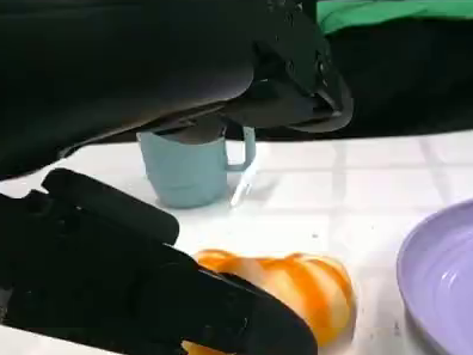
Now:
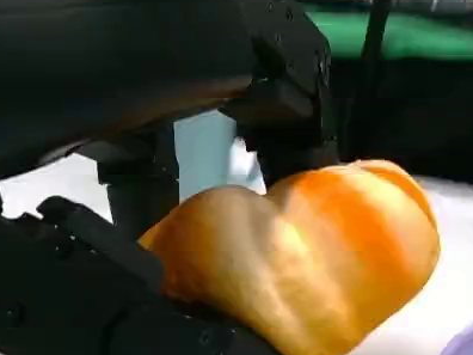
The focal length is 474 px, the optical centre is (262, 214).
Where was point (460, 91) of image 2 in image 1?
[395, 42]
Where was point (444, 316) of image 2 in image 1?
[414, 219]
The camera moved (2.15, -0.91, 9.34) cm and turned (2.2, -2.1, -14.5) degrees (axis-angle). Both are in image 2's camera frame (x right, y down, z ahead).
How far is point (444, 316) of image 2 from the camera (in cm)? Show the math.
Match in image 1: (414, 219)
Lens distortion: small
Without the rotation = (414, 219) rotated by (-2.2, 2.1, 14.5) degrees = (425, 278)
Disparity in y = 278 - 316 = -38 px
Pixels from centre = 278 - 214 = 64 px
Depth = (focal length * move down - pixels from centre * move ahead) / disparity = (474 * (-0.91) - 64 * 9.34) / (-38) = (-431.34 - 597.76) / (-38) = -1029.1 / (-38) = 27.1 cm
